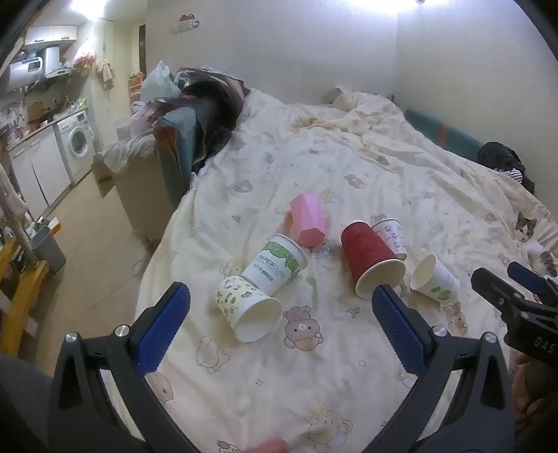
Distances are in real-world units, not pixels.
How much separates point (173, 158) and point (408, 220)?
0.600m

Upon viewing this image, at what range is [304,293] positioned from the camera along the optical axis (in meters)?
0.312

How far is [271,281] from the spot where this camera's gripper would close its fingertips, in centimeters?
15.7

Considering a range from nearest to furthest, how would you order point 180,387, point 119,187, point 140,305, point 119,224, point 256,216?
point 180,387 → point 140,305 → point 256,216 → point 119,187 → point 119,224

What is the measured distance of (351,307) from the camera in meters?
0.294

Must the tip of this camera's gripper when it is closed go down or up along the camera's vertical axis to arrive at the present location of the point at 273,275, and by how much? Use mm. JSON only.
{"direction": "down", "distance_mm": 36}

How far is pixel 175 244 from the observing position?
312 millimetres

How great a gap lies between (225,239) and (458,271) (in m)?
0.475

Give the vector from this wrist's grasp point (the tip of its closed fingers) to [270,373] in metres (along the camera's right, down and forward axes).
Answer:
(-0.011, 0.144, 0.080)

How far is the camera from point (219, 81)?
0.973m

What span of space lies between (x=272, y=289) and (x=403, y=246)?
244 millimetres

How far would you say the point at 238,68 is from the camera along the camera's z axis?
49.15 inches

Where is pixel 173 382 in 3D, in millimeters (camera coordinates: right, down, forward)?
(-118, 175, 166)

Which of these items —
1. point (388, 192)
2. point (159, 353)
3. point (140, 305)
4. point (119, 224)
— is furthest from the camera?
point (119, 224)

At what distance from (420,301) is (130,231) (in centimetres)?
141.3

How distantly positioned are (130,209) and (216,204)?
2.246ft

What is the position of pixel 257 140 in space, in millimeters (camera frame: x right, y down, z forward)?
(-81, -296, 725)

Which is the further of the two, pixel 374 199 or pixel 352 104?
pixel 352 104

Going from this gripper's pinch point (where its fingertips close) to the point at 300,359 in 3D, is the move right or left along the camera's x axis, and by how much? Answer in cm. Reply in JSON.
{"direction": "right", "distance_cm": 2.5}

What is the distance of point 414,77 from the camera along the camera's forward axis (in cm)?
114.9

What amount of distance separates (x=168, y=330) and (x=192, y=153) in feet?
1.888

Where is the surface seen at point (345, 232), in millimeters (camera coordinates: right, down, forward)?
(117, 16, 371)

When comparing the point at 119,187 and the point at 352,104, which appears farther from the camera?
the point at 352,104

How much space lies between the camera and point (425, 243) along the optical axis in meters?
0.398

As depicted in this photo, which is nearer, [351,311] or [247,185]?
[351,311]

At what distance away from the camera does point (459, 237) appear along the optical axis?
15.90 inches

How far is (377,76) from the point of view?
136.3 cm
